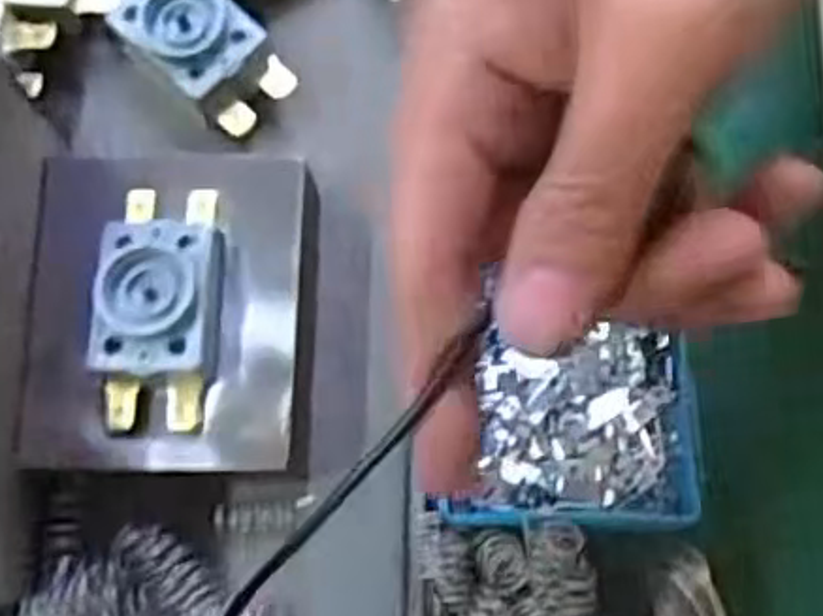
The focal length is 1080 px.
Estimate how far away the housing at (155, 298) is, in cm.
26.1
